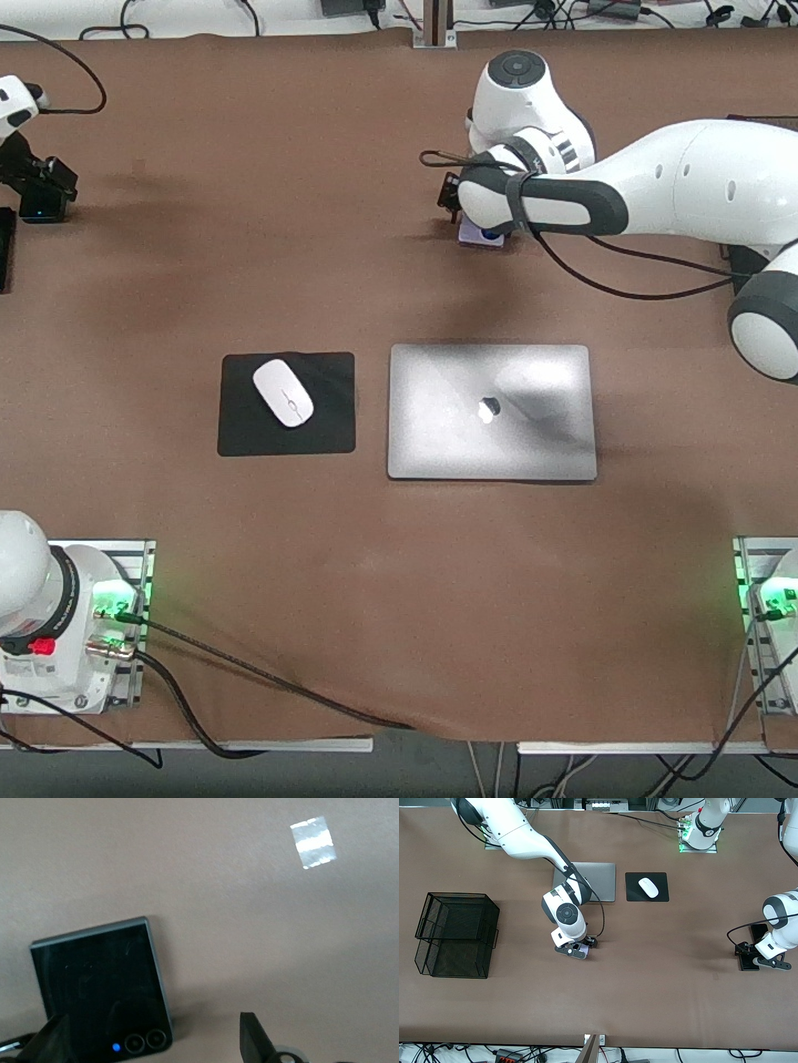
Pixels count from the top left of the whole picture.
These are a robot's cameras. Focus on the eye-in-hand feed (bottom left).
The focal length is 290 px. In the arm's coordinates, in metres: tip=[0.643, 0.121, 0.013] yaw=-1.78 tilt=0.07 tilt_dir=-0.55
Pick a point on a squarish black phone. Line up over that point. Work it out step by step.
Squarish black phone: pixel (102, 993)
Where the gripper would land: (156, 1011)
Error right in the picture: about -0.032 m
Error up in the picture: about 0.013 m
Picture right, in the arm's axes = (cos(yaw), sin(yaw)) = (cos(-1.78), sin(-1.78)) = (-0.208, -0.978)
Picture up, in the arm's axes = (-sin(yaw), cos(yaw)) = (0.978, -0.208)
Move = error right * picture right + error up * picture up = -0.032 * (-0.208, -0.978) + 0.013 * (0.978, -0.208) = (0.019, 0.029) m
New position = tip + move = (0.643, 0.121) + (0.019, 0.029) = (0.662, 0.150) m
Distance to move = sqrt(0.019^2 + 0.029^2) = 0.035 m
Already lined up (within 0.02 m)? 0.035 >= 0.02, so no
